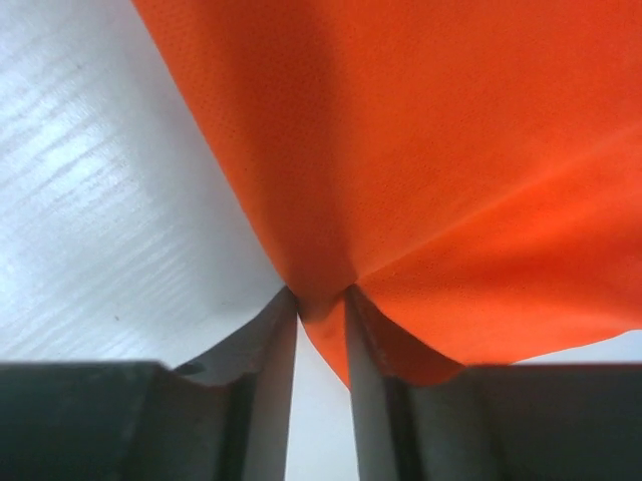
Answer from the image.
[request] Does point [265, 62] sit beyond the 45 mm mark from the camera?
[reply] Yes.
[request] Is it the case that the cloth near [421, 150] is closer to the camera than point [339, 283]?
[reply] Yes.
[request] Point [262, 402] or point [189, 155], which one's closer? Use a full sentence.
[reply] Of point [189, 155] and point [262, 402], the one in front from the camera's view is point [262, 402].
[request] Depth reading at point [140, 181]? Report lengths in millimeters. Use a full sentence.
[reply] Point [140, 181] has a depth from the camera of 108 mm.
